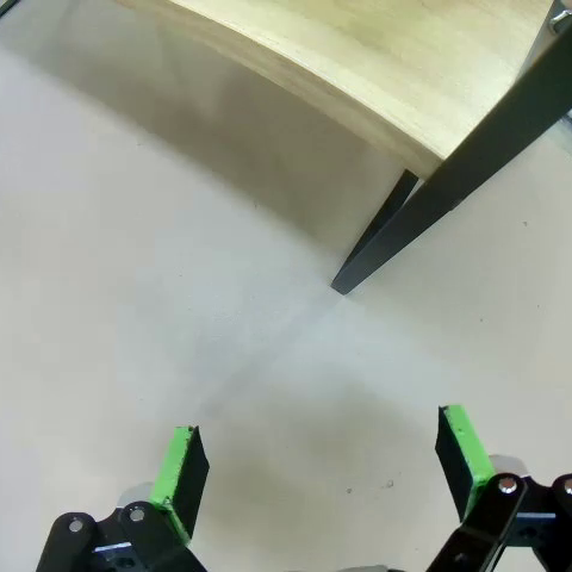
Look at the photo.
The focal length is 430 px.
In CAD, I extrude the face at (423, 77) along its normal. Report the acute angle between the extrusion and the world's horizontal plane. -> 89°
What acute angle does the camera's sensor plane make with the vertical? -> 79°
